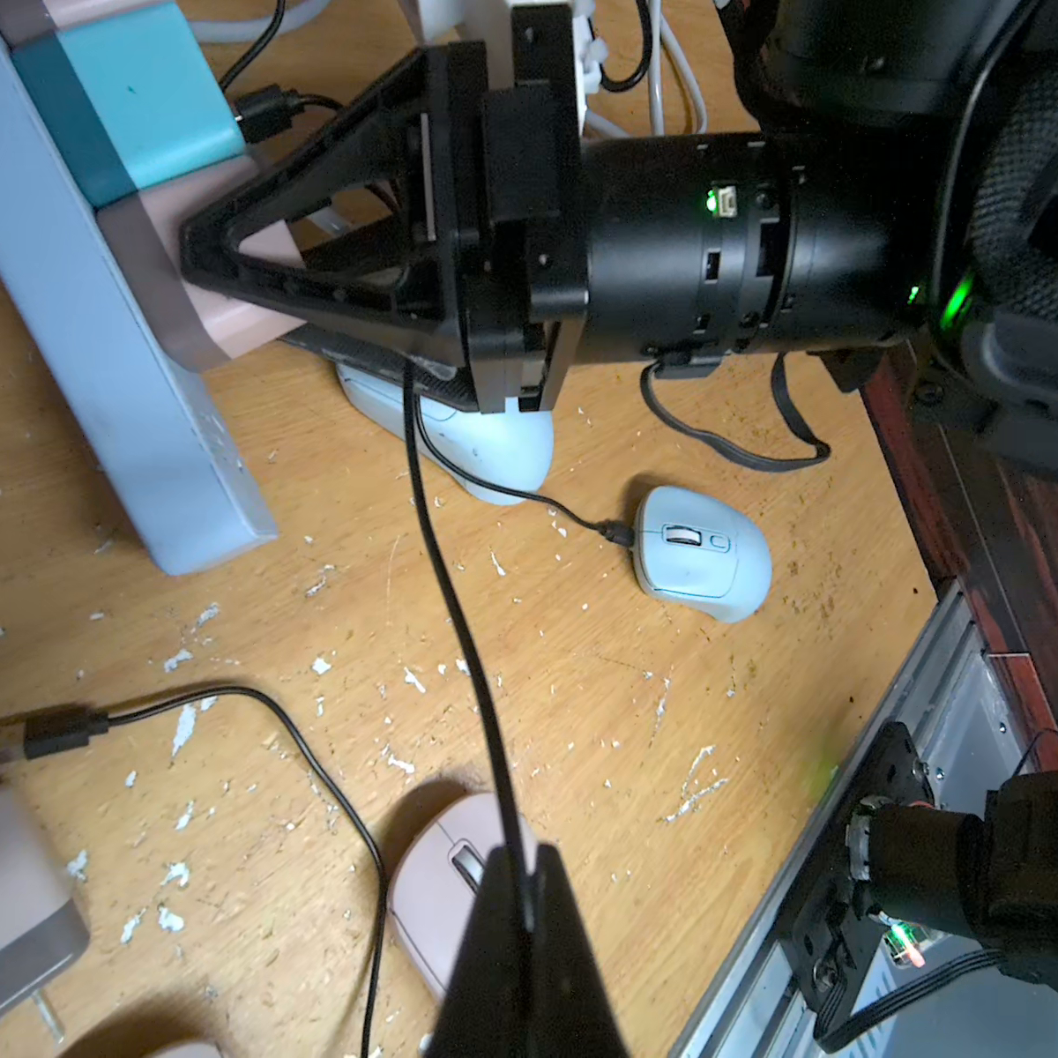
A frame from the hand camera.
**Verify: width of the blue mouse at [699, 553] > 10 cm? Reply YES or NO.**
NO.

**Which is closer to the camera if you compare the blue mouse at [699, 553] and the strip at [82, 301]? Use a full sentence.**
Looking at the blue mouse at [699, 553] and the strip at [82, 301], what sits nearer the lens is the strip.

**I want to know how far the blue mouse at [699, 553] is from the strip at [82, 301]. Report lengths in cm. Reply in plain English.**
Straight-line distance, the blue mouse at [699, 553] to the strip at [82, 301]: 26.9 cm.

